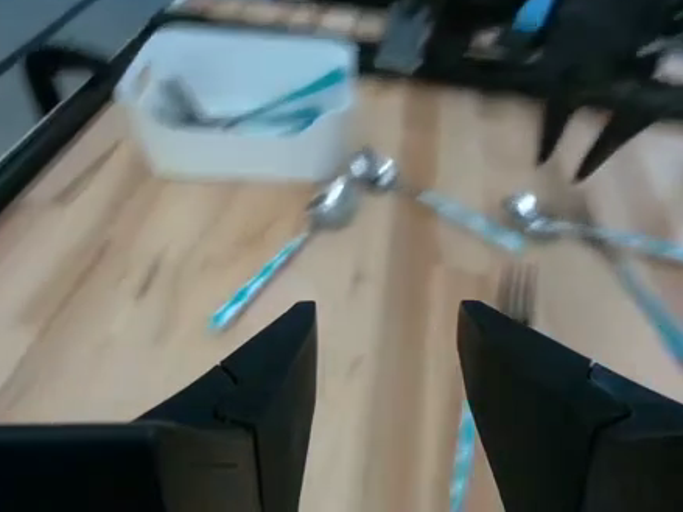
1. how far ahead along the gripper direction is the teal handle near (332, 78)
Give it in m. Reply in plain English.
The teal handle near (332, 78) lies ahead of the gripper tips, along the gripper axis, by 0.419 m.
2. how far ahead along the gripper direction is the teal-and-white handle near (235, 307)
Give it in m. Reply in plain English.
The teal-and-white handle near (235, 307) lies ahead of the gripper tips, along the gripper axis, by 0.220 m.
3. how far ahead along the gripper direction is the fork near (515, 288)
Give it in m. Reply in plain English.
The fork near (515, 288) lies ahead of the gripper tips, along the gripper axis, by 0.260 m.
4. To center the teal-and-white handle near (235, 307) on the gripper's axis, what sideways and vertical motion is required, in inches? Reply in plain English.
The alignment correction needed for the teal-and-white handle near (235, 307) in the end effector's frame is 3.4 in left and 4.4 in down.
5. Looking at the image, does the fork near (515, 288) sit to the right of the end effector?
Yes
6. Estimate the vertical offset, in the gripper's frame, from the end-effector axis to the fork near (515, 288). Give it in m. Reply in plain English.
The gripper's vertical error to the fork near (515, 288), expressed in its own frame, is 0.117 m down.
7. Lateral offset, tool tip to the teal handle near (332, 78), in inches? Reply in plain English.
Lining my fingers up with the teal handle near (332, 78) takes a sideways move of 0.9 in left.
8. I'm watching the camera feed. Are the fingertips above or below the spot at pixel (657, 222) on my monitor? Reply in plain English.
In the picture, the fingertips are below the spot at pixel (657, 222).
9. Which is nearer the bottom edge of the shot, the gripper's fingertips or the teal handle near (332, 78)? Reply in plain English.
The gripper's fingertips are closer to the bottom edge than the teal handle near (332, 78).
